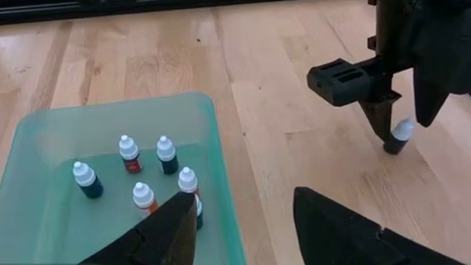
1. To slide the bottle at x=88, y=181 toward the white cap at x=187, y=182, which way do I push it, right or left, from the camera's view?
right
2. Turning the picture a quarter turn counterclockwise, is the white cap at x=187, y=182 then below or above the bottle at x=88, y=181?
above
